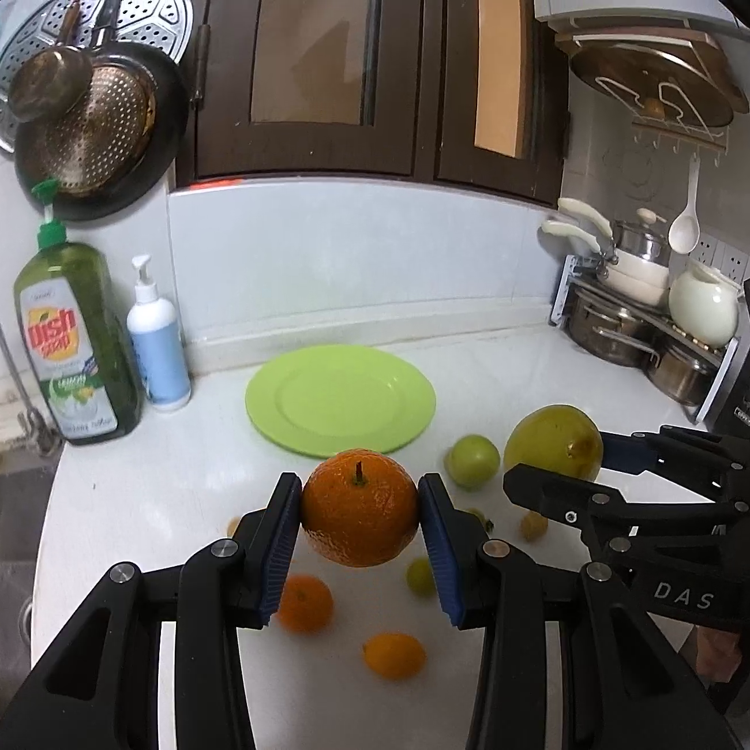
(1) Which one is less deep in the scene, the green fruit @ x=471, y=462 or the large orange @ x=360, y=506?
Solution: The large orange
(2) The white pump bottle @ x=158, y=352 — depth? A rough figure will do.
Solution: 34 cm
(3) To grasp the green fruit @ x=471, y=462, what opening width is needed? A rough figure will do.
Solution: 5 cm
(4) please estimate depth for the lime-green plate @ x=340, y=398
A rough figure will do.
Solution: 42 cm
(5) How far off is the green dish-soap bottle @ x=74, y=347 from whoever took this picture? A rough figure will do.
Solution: 26 cm
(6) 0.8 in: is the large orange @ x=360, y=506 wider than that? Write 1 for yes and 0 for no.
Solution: 1
